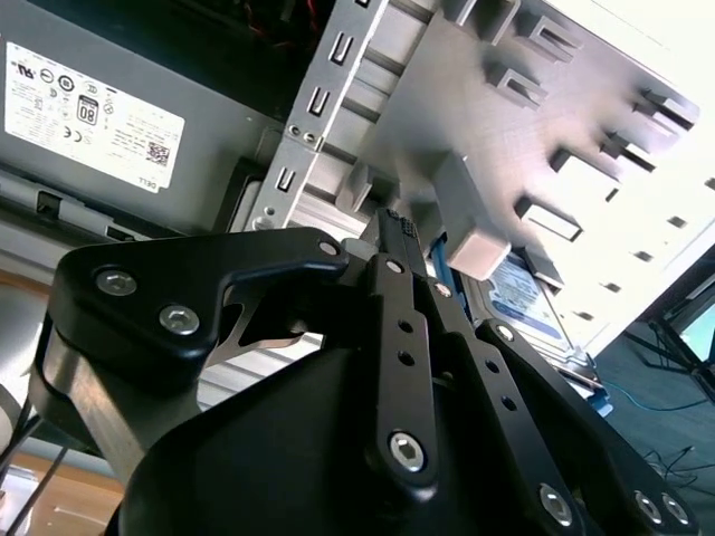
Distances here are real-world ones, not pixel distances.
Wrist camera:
Operator: Estimate the distance that separates point column 73, row 299 and point column 651, row 408.
Robot: 209.2 centimeters
Operator: Which has the larger depth value, point column 670, row 131 or point column 671, row 343?
Robot: point column 671, row 343
Operator: What depth would a depth sensor at the camera report for point column 651, row 408?
Robot: 169.9 centimeters
